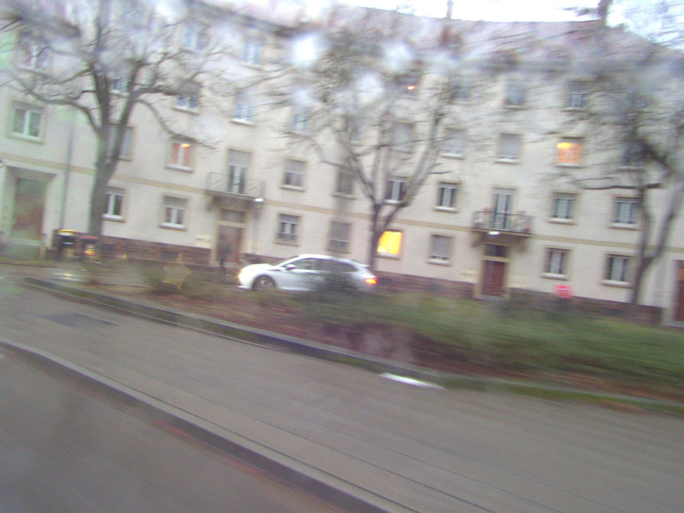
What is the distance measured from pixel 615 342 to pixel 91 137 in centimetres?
2283

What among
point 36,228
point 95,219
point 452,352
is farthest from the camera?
point 36,228

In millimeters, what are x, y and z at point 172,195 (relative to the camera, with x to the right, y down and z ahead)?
(-8971, -3095, 22264)

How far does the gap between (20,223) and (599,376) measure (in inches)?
938

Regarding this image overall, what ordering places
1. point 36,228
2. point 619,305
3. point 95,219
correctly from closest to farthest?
point 95,219, point 36,228, point 619,305

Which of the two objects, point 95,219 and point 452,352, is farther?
point 95,219

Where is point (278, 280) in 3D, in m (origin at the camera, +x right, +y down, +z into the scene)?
(-2.03, 0.74, 13.39)

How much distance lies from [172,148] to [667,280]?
87.8 feet

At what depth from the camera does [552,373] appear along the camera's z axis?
18.3 ft

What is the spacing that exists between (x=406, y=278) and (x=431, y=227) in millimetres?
3209

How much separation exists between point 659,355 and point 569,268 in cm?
1984

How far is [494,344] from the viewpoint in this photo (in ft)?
17.6

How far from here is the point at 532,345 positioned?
5460mm

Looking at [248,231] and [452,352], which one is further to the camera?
[248,231]

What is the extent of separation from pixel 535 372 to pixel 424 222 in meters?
19.8

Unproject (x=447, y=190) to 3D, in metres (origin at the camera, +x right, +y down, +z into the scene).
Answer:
(6.20, -3.70, 24.98)

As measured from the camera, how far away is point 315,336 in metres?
6.61

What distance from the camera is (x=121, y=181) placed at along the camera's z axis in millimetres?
21270

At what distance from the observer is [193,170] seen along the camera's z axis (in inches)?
892

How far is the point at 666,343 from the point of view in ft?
22.8

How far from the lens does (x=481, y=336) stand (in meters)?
5.86

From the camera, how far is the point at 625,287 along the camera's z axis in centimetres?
2278

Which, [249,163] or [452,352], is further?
[249,163]
